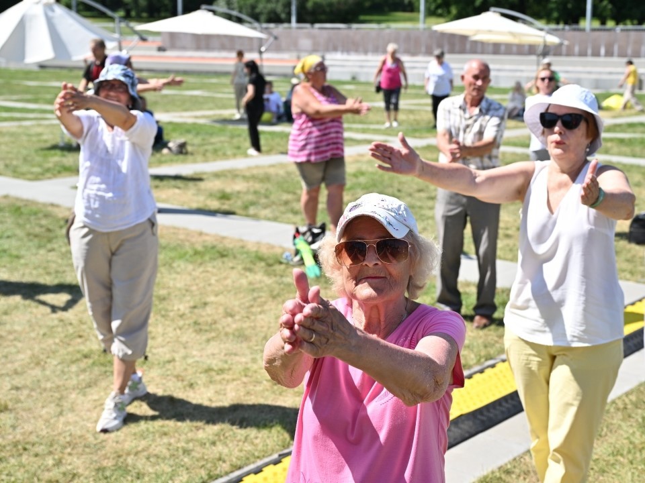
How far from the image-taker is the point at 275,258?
894cm

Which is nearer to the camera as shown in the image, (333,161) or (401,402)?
(401,402)

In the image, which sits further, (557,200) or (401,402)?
(557,200)

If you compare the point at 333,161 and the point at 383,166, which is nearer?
the point at 383,166

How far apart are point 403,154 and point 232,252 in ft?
18.1

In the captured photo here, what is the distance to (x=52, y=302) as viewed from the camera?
7.57 metres

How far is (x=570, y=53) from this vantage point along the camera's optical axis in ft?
154

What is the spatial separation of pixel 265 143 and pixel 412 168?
46.1 feet

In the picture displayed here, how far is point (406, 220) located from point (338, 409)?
59cm

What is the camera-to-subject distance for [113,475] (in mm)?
4523

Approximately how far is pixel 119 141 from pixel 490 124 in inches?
121

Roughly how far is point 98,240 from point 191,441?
4.15ft

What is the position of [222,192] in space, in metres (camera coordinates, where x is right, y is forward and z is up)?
(-1.44, 12.53, 0.70)

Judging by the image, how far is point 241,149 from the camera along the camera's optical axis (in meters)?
17.0

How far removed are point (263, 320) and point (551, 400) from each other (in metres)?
3.63

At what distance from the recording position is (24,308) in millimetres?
7379

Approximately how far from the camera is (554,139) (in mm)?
3822

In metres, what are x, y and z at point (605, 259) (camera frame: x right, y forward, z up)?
(1.22, 3.76, -0.08)

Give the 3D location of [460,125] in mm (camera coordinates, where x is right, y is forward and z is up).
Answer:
(1096, 6930, 925)

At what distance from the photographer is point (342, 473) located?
2.48 m

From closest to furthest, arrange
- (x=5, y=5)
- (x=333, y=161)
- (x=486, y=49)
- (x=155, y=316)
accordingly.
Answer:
(x=155, y=316) < (x=333, y=161) < (x=486, y=49) < (x=5, y=5)

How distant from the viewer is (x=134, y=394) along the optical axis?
18.0 feet

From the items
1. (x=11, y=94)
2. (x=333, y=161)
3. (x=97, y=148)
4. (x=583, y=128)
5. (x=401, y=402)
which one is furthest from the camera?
(x=11, y=94)
